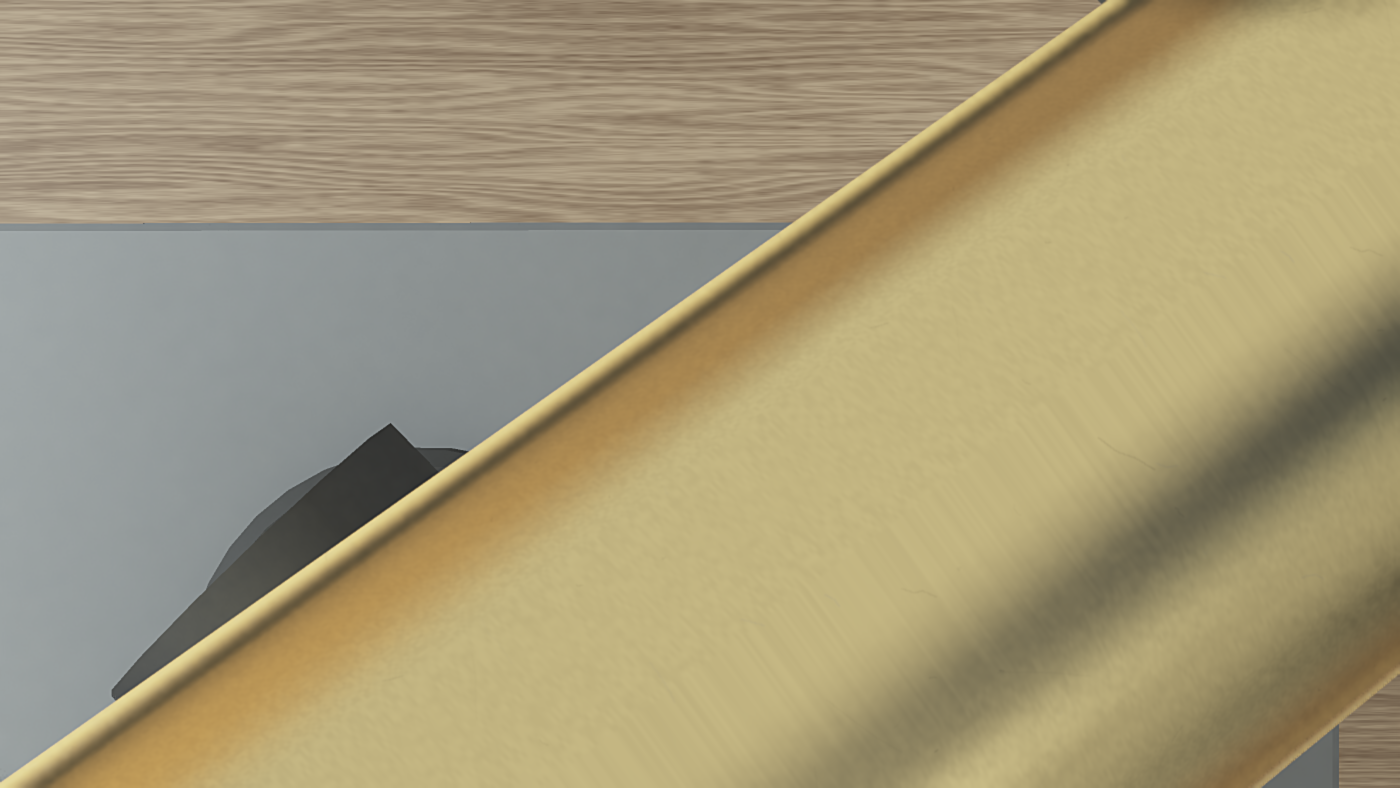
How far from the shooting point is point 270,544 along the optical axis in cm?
81.0

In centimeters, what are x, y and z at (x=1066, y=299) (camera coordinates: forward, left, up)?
(32.3, -3.1, 0.8)

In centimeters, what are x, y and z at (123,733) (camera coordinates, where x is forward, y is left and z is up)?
(31.0, 4.7, -2.8)

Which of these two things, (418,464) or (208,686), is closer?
(208,686)

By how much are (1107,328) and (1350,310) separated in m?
0.022

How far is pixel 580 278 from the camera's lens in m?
0.954

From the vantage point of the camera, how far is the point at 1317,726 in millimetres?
337

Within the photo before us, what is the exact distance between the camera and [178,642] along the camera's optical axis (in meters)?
0.814

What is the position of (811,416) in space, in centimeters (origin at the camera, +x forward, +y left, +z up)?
(31.7, -0.9, -0.2)

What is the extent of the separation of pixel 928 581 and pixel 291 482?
2.148 feet

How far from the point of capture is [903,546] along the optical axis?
0.311m

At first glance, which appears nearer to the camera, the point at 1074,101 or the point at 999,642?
the point at 999,642

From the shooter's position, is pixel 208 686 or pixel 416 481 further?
pixel 416 481

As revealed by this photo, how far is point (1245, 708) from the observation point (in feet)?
1.073

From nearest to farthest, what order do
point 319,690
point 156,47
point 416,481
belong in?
point 319,690
point 416,481
point 156,47

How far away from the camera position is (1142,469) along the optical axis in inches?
12.53

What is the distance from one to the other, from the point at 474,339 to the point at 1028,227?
0.633 metres

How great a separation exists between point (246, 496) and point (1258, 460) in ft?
2.143

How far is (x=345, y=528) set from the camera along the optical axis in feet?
2.677

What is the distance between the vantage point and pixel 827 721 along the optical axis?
0.306 metres

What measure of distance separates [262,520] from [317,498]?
108 millimetres

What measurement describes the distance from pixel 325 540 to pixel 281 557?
10mm

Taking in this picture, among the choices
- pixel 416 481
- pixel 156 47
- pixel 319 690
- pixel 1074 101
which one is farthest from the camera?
pixel 156 47
